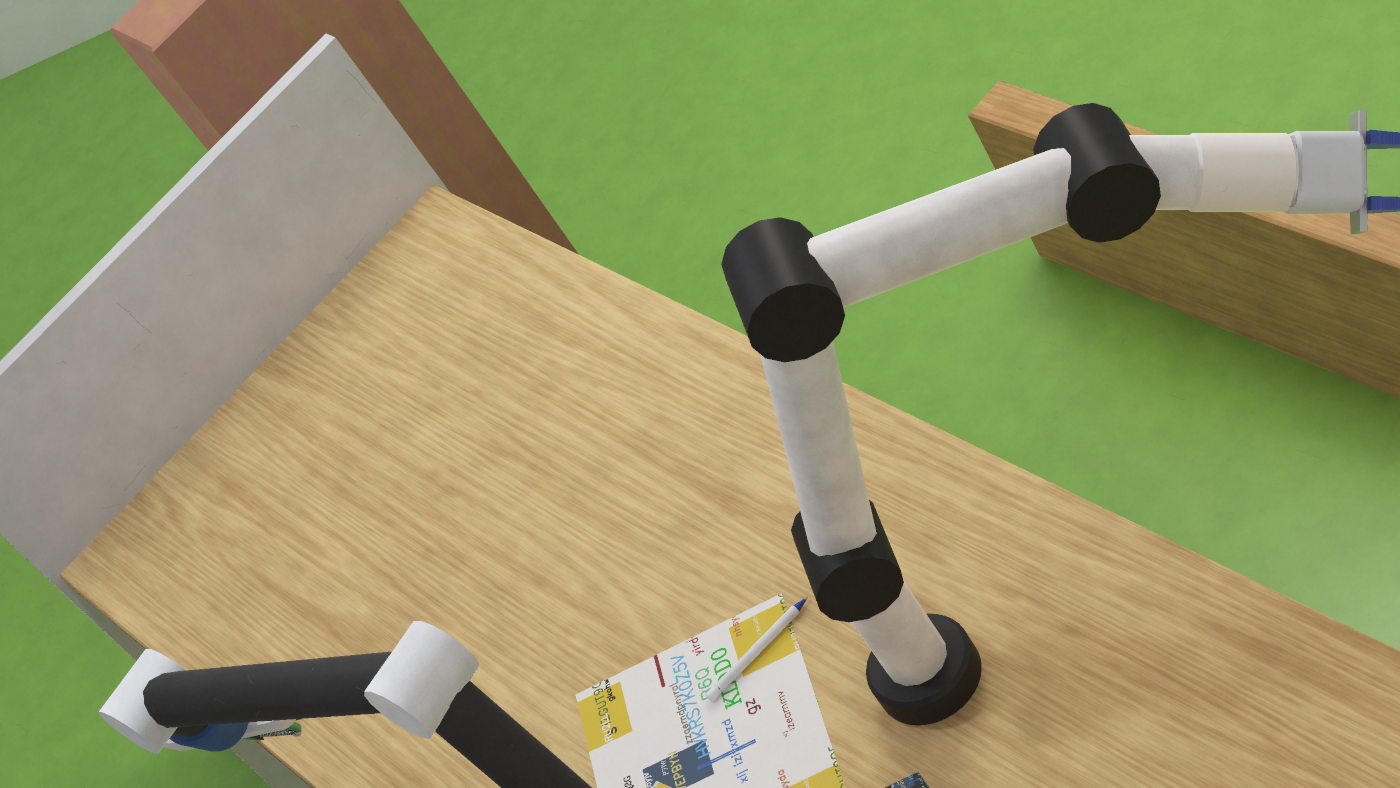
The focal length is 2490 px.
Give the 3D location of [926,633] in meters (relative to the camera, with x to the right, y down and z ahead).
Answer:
(0.187, 0.198, 2.061)

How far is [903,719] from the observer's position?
209.9cm

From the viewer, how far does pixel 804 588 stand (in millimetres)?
2253

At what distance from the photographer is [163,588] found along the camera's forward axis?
2.64 meters

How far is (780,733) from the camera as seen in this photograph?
216.1cm

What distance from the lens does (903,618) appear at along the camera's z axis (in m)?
2.03

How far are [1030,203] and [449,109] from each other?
1.48 metres

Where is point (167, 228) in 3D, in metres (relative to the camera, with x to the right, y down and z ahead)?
(-0.571, -0.178, 2.676)

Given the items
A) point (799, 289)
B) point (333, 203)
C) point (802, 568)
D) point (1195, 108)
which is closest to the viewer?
point (799, 289)

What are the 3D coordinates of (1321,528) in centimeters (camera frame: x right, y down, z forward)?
(80.3, 17.4, 322.1)

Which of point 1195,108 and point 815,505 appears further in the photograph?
point 1195,108

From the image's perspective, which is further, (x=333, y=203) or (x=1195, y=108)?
(x=1195, y=108)

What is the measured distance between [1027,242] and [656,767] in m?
1.76

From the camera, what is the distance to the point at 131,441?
2.74 meters

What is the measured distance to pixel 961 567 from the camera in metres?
2.19

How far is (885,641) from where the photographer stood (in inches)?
80.35

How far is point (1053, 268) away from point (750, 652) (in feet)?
5.35

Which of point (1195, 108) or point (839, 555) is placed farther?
point (1195, 108)

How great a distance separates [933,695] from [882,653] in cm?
5.9

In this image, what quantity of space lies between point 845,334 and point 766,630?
5.320 feet

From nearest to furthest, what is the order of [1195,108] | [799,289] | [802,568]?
[799,289]
[802,568]
[1195,108]

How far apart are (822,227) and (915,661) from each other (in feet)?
6.55

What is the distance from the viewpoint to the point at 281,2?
2959 mm
